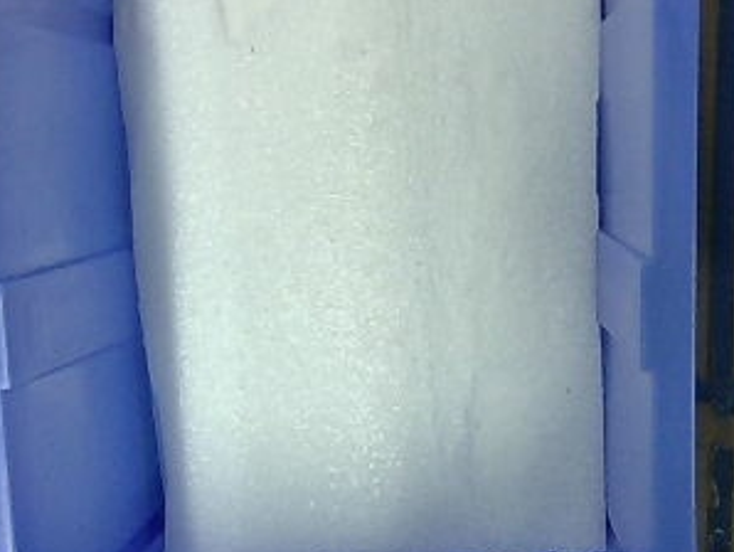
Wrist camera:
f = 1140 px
Question: Depth to pixel [346, 126], please.
Options: 146.1 inches | 70.2 inches | 16.2 inches | 33.8 inches
Answer: 16.2 inches

Question: How far away does pixel [82, 178] sit from the point where this was shot?
Options: 32.1 inches | 7.2 inches | 15.3 inches
Answer: 15.3 inches

Question: In this picture, how far from the camera is pixel [252, 30]?
Options: 16.3 inches | 9.1 inches
Answer: 16.3 inches

Question: how much farther is pixel [447, 516] compared to pixel [619, 168]
Options: 4.6 inches | 2.4 inches
Answer: 2.4 inches

Question: Checking: how far is pixel [481, 252] from my camera right now?
Options: 16.2 inches | 33.4 inches
Answer: 16.2 inches

Question: Can you tell how far pixel [291, 277] is from the camera?
Options: 7.6 inches | 1.6 inches | 3.5 inches | 16.5 inches
Answer: 16.5 inches

